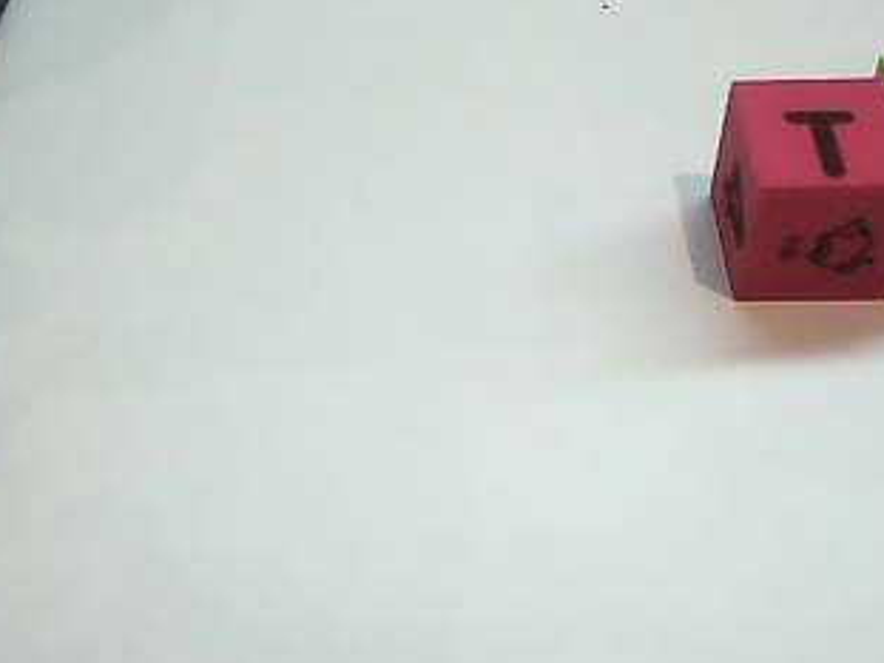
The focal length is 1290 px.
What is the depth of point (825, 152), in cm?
38.6
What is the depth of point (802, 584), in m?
0.340
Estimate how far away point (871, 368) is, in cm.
39.1
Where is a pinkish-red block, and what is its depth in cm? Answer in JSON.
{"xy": [822, 180], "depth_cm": 37.8}
